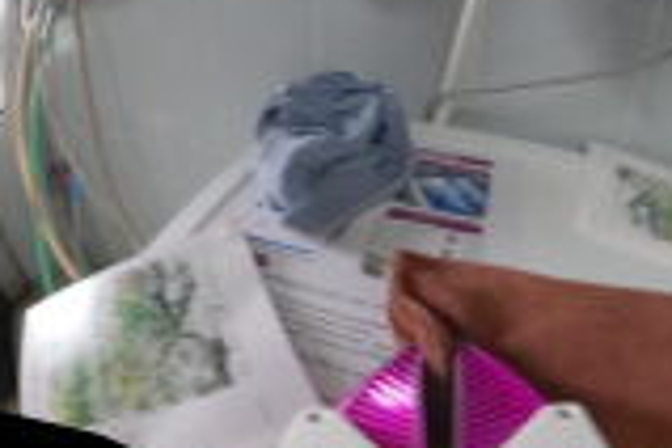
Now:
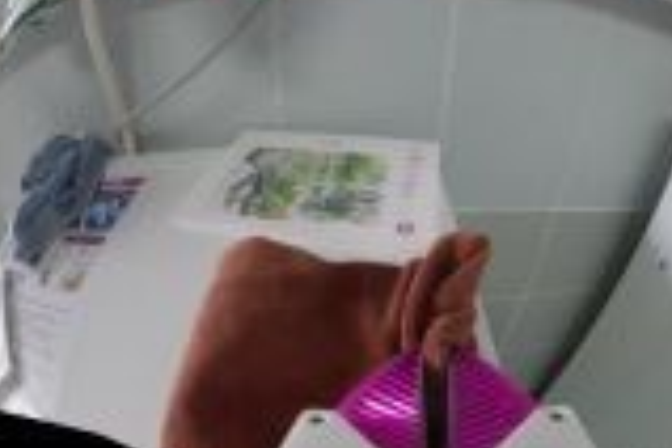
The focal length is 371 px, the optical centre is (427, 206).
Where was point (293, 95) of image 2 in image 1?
[644, 122]
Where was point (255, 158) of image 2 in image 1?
[627, 177]
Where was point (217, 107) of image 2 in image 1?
[566, 109]
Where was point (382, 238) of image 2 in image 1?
out of view
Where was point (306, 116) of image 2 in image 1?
[646, 145]
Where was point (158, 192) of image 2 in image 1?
[524, 185]
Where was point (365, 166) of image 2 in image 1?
out of view
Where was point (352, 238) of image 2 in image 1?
out of view
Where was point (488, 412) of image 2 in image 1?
on the gripper
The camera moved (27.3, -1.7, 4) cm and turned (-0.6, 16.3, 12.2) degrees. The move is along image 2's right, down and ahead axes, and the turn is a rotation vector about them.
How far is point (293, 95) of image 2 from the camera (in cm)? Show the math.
Match in image 1: (644, 122)
Lens distortion: too large to triangulate
Depth by eye ≈ 39.9 cm
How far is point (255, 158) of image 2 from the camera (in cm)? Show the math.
Match in image 1: (627, 177)
Lens distortion: too large to triangulate
Depth by eye ≈ 35.4 cm
